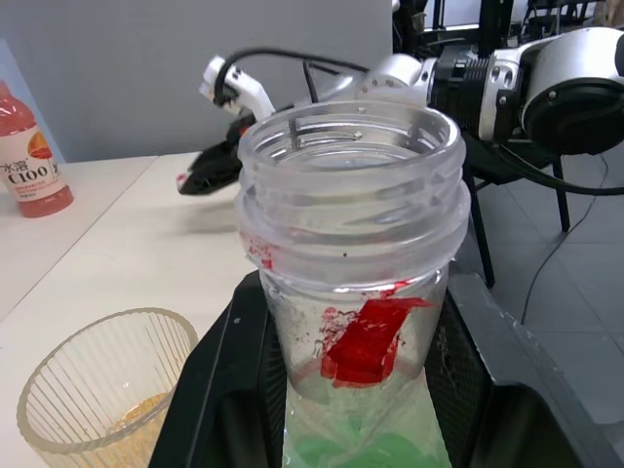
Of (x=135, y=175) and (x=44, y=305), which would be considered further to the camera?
(x=135, y=175)

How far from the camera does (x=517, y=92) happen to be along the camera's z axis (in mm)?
274

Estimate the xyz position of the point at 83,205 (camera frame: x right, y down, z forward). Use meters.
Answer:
(-0.298, -0.039, 0.504)

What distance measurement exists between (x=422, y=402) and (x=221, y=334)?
4.6 cm

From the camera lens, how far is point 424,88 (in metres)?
0.298

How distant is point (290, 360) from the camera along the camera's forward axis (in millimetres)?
71

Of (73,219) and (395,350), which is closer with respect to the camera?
(395,350)

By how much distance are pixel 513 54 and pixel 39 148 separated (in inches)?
20.39

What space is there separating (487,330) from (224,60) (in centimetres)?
32.9

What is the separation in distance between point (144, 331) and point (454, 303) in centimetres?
17.1

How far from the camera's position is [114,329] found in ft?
0.625

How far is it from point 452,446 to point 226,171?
0.345 metres

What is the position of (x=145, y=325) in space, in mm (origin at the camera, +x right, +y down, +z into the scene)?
(-82, 45, 193)

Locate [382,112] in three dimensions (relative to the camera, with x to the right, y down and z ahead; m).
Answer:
(0.014, -0.024, 0.075)

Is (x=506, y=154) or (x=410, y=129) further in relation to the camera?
(x=506, y=154)

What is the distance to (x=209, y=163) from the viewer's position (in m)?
0.384

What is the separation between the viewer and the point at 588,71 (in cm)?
23.8

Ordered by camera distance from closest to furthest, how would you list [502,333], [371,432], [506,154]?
[502,333], [371,432], [506,154]

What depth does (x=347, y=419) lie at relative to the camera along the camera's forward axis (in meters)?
0.077

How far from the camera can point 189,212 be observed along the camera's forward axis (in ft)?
1.500

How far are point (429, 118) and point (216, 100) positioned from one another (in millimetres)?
303

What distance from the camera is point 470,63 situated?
0.288m

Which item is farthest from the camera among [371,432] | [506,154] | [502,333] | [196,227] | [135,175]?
[135,175]
